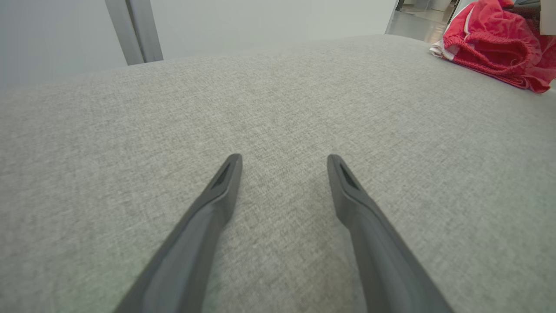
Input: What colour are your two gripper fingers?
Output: Dark grey
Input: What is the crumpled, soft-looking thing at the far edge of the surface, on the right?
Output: A piece of cloth, perhaps clothing
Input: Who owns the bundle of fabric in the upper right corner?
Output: I can't tell who owns it from the photo.
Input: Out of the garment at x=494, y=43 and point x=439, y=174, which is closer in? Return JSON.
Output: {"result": "point x=439, y=174"}
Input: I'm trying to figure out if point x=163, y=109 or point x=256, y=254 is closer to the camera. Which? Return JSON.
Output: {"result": "point x=256, y=254"}
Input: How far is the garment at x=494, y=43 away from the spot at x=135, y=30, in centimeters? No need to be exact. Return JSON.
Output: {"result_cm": 61}
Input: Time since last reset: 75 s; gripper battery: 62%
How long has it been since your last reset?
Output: 75 seconds
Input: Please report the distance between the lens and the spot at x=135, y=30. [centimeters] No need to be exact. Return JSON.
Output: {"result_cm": 42}
